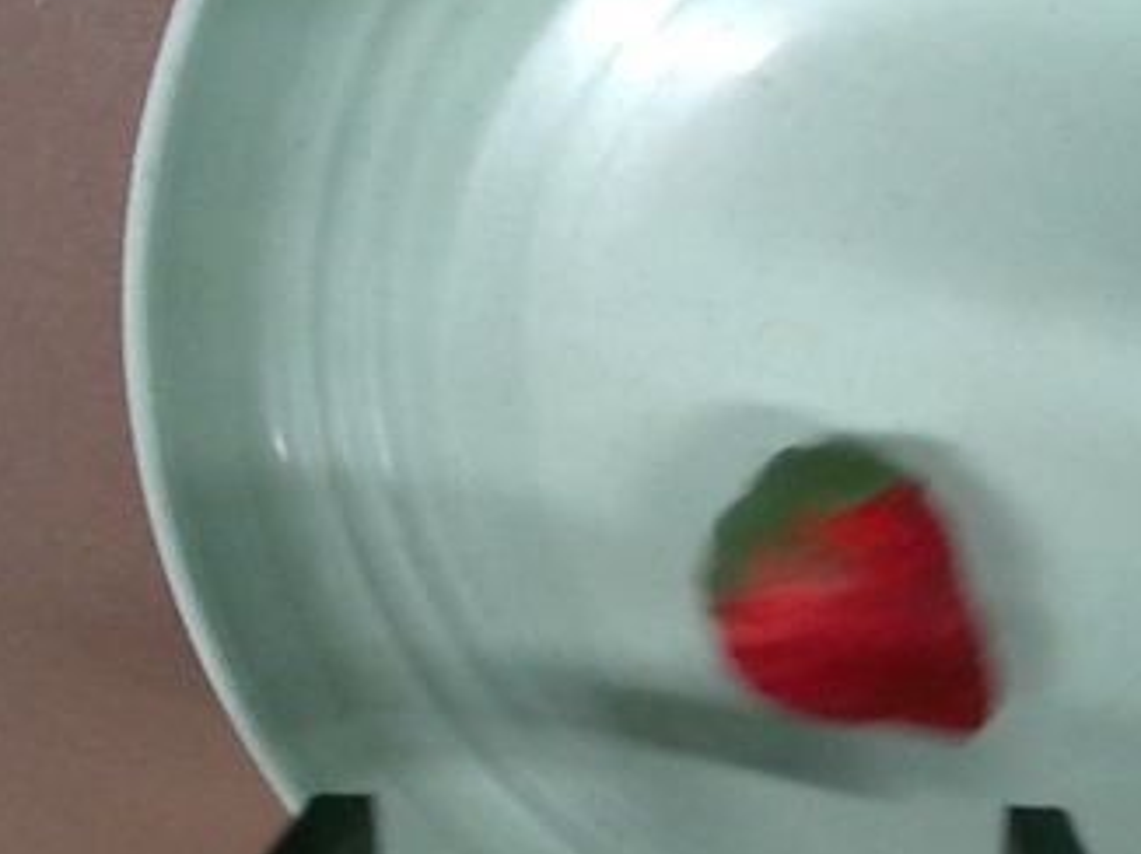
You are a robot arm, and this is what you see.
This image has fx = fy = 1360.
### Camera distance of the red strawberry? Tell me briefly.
16.5 cm, roughly.

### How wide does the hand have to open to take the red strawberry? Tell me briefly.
Something like 3.0 cm.

